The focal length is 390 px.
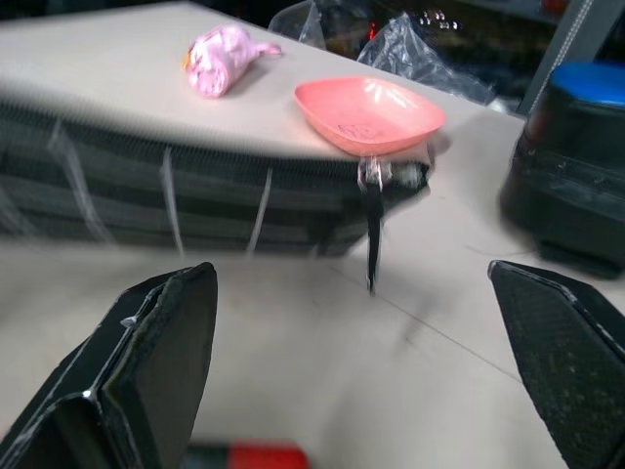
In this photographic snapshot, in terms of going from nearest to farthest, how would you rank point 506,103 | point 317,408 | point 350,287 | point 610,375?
point 610,375, point 317,408, point 350,287, point 506,103

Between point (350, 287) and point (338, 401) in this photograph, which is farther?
point (350, 287)

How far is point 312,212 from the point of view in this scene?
162 millimetres

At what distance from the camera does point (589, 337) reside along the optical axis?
0.065 m

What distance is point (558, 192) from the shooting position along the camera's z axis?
27.0cm

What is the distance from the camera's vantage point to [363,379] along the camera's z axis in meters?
0.210

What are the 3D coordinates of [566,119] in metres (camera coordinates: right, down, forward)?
(0.173, -0.077, 0.255)

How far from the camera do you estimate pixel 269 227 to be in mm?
167

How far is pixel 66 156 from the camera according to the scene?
5.23 inches

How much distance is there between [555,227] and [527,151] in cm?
5.9

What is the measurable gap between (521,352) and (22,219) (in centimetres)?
18.4

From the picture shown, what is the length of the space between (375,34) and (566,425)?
100.8cm

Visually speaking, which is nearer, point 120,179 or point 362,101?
point 120,179

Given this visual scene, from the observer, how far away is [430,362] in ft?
0.727

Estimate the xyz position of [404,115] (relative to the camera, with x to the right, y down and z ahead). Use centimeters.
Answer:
(10.7, -13.3, 42.8)

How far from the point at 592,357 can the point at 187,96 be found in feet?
1.493

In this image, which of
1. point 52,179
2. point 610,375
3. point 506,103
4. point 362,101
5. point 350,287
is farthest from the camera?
point 506,103

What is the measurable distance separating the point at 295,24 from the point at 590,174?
0.834 meters

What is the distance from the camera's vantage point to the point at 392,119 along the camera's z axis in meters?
0.435

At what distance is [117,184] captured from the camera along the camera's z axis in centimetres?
14.3

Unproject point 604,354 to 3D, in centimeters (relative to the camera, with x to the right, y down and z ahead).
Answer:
(4.8, 1.9, 6.2)

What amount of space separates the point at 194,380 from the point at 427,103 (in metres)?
0.410

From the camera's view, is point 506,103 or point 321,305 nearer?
point 321,305
